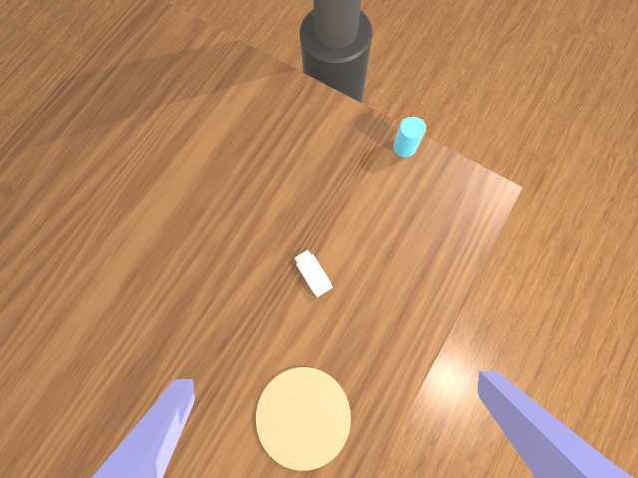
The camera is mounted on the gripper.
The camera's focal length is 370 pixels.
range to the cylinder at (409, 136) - 38.7 centimeters.
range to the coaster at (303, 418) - 36.1 centimeters.
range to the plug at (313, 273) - 39.0 centimeters.
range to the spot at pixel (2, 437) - 36.7 centimeters.
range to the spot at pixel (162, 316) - 39.2 centimeters.
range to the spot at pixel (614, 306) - 114.7 centimeters.
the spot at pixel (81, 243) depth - 41.3 centimeters.
